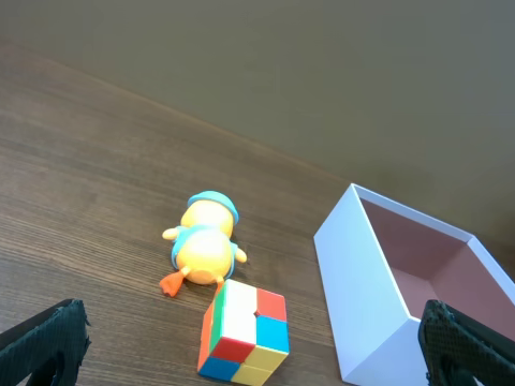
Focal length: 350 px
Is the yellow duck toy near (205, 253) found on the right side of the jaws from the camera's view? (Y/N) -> N.
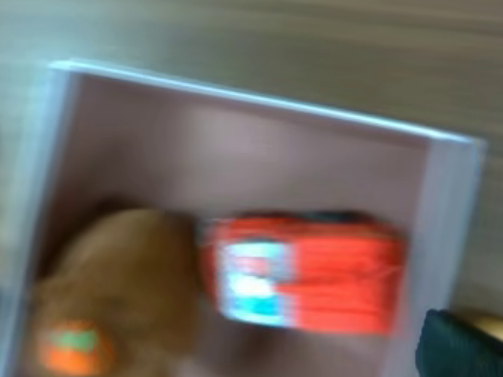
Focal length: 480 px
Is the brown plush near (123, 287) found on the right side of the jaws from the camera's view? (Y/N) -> N.
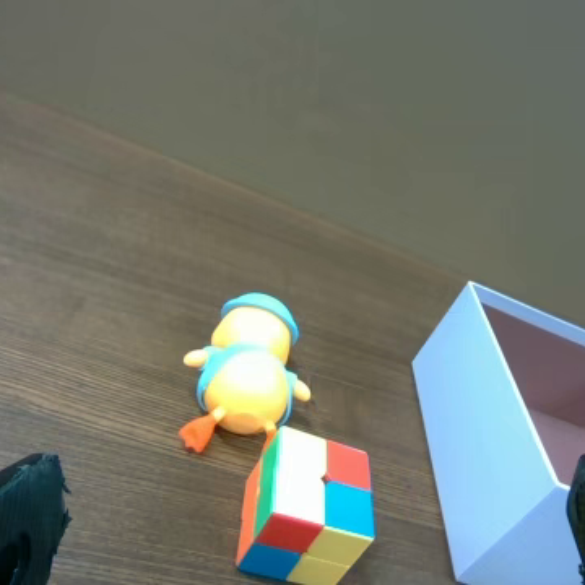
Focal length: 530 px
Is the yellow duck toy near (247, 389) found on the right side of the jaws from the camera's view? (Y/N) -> N.
